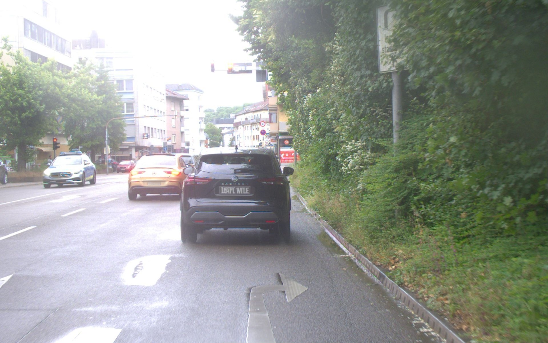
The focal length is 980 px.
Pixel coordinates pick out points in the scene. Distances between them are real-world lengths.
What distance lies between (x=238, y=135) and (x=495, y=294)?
787cm

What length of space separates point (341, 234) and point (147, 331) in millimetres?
9357

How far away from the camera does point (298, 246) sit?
15282 millimetres

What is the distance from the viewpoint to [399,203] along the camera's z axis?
12166 mm

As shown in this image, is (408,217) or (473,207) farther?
(408,217)

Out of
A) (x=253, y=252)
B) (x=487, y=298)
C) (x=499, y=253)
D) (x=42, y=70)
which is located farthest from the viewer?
(x=42, y=70)

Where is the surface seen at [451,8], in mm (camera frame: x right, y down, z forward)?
(1357, -1200, 7402)

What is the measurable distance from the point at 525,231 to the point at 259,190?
8035 millimetres

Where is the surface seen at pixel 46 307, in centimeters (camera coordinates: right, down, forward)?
(-223, 137, 966)

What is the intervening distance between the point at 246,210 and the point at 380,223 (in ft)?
9.18

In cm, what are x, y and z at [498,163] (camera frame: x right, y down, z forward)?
(194, -4, 837)

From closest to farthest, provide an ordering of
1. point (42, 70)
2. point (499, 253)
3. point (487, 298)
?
point (487, 298) < point (499, 253) < point (42, 70)

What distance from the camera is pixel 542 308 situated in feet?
21.2

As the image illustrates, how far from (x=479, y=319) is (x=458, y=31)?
220 centimetres

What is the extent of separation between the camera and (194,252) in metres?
15.1

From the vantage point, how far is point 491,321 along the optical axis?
7.10m

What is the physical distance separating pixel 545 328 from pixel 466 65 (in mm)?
2079

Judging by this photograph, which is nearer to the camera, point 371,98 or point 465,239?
point 465,239

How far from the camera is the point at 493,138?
342 inches

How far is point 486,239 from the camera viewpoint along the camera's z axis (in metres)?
9.57

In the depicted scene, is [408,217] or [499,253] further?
[408,217]

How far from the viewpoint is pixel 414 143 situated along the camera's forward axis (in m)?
12.6

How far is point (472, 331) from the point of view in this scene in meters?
7.56
